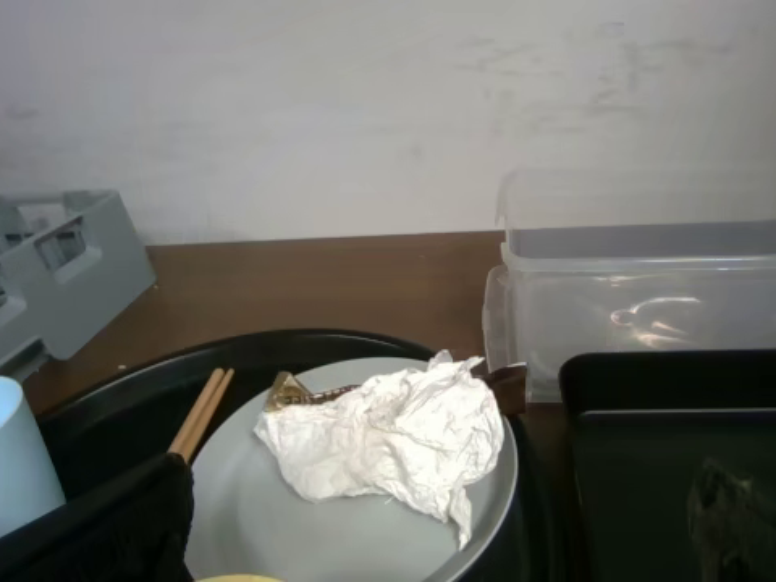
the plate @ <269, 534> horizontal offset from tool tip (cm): left by 9.2
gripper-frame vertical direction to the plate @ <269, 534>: down
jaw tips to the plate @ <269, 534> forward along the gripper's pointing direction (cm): 12.9
